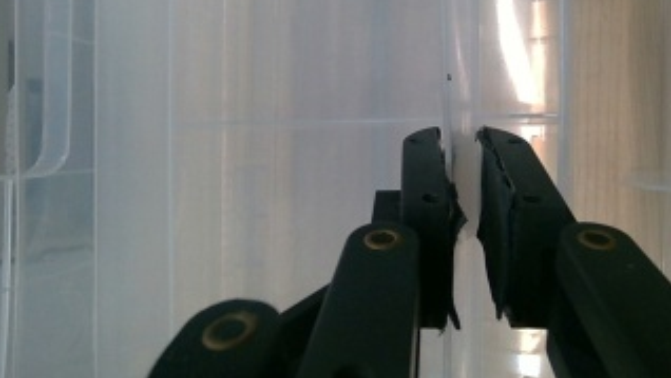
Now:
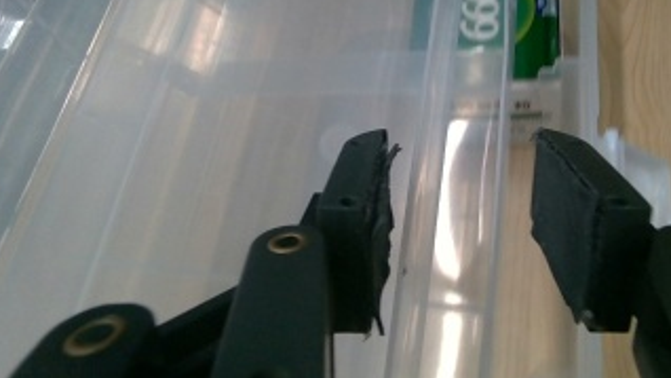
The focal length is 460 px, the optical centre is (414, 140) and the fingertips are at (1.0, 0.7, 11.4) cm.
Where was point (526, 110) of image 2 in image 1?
out of view
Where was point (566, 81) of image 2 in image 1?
out of view
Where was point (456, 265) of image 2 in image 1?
[532, 85]
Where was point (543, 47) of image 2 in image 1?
out of view
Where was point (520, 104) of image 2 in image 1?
out of view
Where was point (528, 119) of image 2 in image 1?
out of view
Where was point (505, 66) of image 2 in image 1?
out of view
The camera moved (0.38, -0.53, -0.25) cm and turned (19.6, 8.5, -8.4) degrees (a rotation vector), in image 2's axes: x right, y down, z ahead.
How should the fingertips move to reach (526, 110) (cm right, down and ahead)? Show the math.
In image 1: out of view, so can't triangulate
Depth: about 23.2 cm
Right of the camera = (x - centre x) * depth / focal length = (526 - 414) * 23.2 / 460 = 5.6 cm
Down from the camera = (y - centre y) * depth / focal length = (110 - 140) * 23.2 / 460 = -1.5 cm
Offset = (right, down, depth) - fingertips = (5.6, -1.5, 23.2) - (1.0, 0.7, 11.4) = (4.6, -2.2, 11.8) cm
If I closed now, would that point be between the fingertips? no
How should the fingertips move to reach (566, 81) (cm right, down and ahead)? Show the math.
In image 1: out of view, so can't triangulate
Depth: about 20.7 cm
Right of the camera = (x - centre x) * depth / focal length = (566 - 414) * 20.7 / 460 = 6.8 cm
Down from the camera = (y - centre y) * depth / focal length = (81 - 140) * 20.7 / 460 = -2.7 cm
Offset = (right, down, depth) - fingertips = (6.8, -2.7, 20.7) - (1.0, 0.7, 11.4) = (5.8, -3.4, 9.3) cm
If I closed now, would that point be between the fingertips? no
